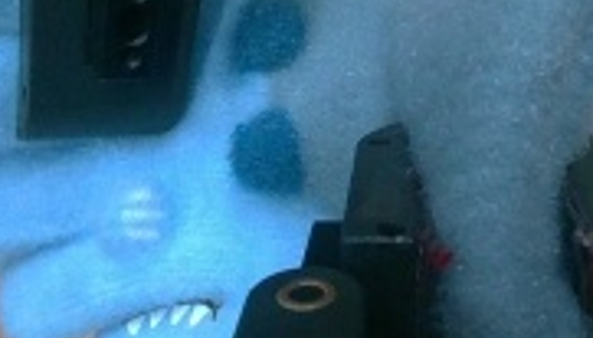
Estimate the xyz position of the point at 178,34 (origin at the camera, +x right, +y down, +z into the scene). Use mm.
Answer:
(-17, -20, 112)

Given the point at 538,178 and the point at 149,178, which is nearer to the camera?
the point at 538,178

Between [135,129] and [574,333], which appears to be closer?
[574,333]

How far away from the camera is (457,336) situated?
0.259ft

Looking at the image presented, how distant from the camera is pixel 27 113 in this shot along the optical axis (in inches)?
4.35

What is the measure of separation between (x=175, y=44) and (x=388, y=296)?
0.06m

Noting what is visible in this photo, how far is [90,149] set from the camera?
0.13 metres

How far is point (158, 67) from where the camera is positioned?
4.52 inches

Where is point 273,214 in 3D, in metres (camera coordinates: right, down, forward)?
(-0.003, 0.006, 0.103)

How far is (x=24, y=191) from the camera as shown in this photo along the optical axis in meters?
0.13

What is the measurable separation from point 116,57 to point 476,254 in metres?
0.06

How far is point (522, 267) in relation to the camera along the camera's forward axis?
0.08 meters

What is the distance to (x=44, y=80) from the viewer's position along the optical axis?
109 mm

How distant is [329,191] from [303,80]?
0.052ft

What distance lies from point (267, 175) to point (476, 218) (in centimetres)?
3.3

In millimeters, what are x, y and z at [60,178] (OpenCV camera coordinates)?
(-39, 2, 129)

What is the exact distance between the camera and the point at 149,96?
114 millimetres

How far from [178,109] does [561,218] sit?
0.06 meters

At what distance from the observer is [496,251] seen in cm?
7.8

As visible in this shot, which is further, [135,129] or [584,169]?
[135,129]

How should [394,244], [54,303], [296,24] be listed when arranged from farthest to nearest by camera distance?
1. [54,303]
2. [296,24]
3. [394,244]

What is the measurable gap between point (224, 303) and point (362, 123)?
0.03 metres

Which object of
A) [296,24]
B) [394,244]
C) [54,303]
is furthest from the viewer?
[54,303]
